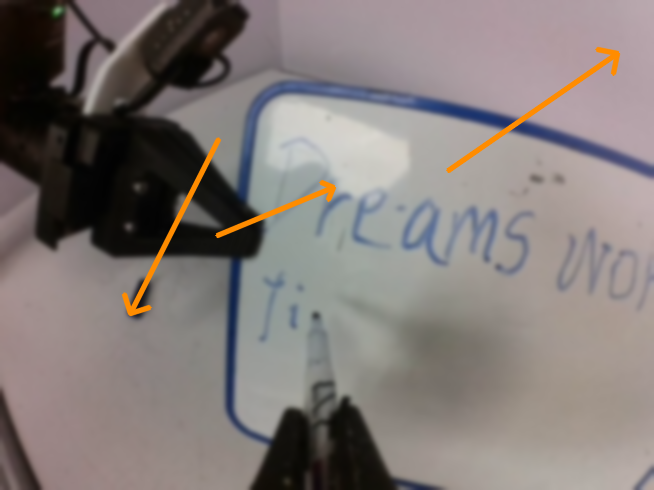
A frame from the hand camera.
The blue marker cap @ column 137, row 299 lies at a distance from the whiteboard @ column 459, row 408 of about 29cm.
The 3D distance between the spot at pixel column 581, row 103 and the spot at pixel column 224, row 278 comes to 54cm.
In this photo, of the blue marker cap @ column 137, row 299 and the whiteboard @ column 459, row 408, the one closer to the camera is the whiteboard.
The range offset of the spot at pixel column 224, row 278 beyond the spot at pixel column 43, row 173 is 20cm.
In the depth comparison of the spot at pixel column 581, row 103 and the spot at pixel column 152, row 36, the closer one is the spot at pixel column 152, row 36.
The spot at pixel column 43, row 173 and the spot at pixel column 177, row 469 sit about 22cm from each other.
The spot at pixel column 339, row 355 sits 17cm from the camera.
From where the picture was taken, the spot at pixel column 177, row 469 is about 21cm away.
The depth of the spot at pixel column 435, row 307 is 15cm.
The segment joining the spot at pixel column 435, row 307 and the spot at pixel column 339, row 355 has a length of 5cm.
